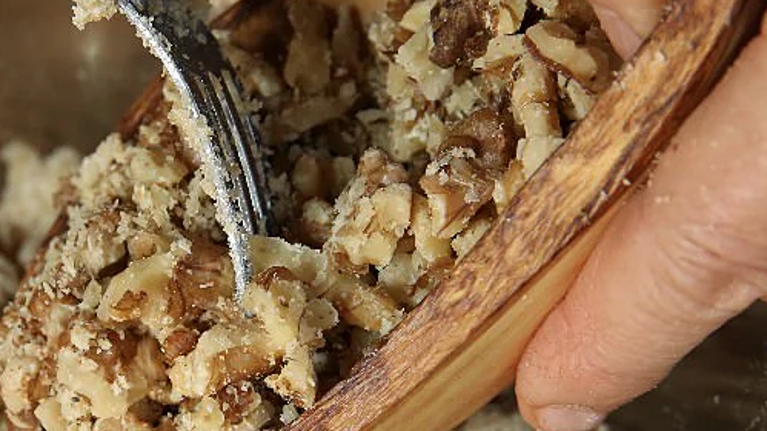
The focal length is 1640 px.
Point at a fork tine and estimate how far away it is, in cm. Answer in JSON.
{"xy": [234, 153], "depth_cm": 25.5}
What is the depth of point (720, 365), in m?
0.30
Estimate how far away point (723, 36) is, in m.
0.20
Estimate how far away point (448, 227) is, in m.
0.24
